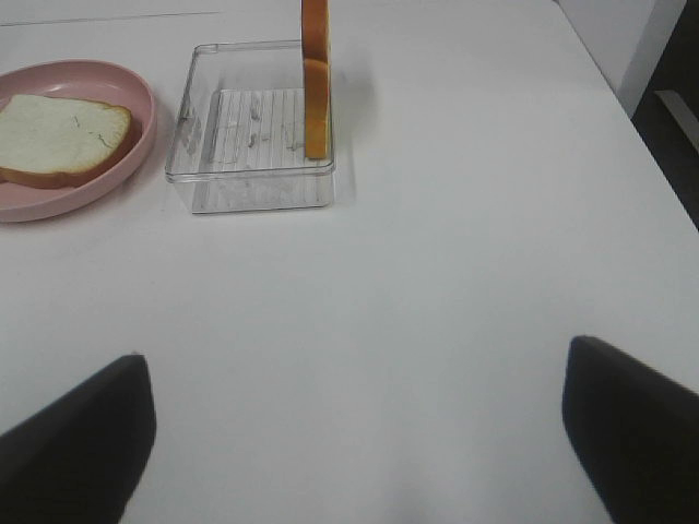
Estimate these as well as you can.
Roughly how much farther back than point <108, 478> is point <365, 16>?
From the camera, point <365, 16> is more distant than point <108, 478> by 557 millimeters.
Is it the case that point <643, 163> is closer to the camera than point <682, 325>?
no
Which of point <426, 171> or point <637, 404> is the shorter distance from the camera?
Weighing point <426, 171> against point <637, 404> for camera distance, the nearer is point <637, 404>.
